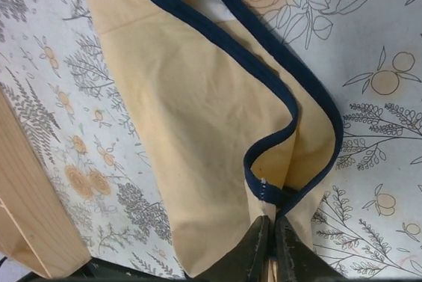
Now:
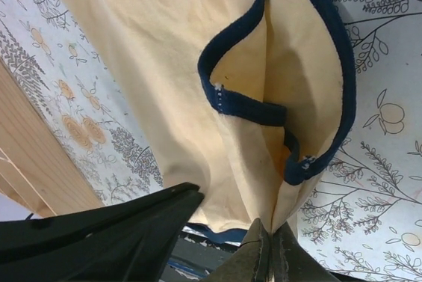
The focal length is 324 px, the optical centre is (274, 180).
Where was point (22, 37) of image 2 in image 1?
[46, 97]
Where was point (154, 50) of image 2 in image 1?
[190, 132]
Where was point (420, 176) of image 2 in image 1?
[405, 249]
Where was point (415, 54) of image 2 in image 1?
[406, 163]
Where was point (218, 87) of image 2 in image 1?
[263, 181]
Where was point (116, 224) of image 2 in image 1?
moved
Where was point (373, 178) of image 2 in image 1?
[367, 247]
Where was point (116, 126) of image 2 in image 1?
[126, 181]
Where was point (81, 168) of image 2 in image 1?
[72, 214]
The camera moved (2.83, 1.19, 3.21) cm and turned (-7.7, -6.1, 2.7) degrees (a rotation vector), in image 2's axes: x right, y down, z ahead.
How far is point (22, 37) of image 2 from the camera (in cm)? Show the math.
Same point in image 1: (46, 97)
Lens distortion: small
Without the rotation = (46, 97) rotated by (7.7, 6.1, -2.7) degrees = (82, 66)
Shift in x = 82 - 22 = 60 px
Pixels from centre = 82 - 274 = -192 px
Depth = (focal length × move right - pixels from centre × move ahead) / shift = (324 × 2.83 - (-192) × 3.21) / 60 = (916.92 - (-616.32)) / 60 = 1533.24 / 60 = 25.6 cm
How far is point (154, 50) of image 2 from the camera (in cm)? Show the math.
Same point in image 1: (190, 132)
Lens distortion: small
Without the rotation = (190, 132) rotated by (7.7, 6.1, -2.7) degrees = (221, 91)
Shift in x = 221 - 154 = 67 px
Pixels from centre = 221 - 274 = -53 px
Depth = (focal length × move right - pixels from centre × move ahead) / shift = (324 × 2.83 - (-53) × 3.21) / 67 = (916.92 - (-170.13)) / 67 = 1087.05 / 67 = 16.2 cm
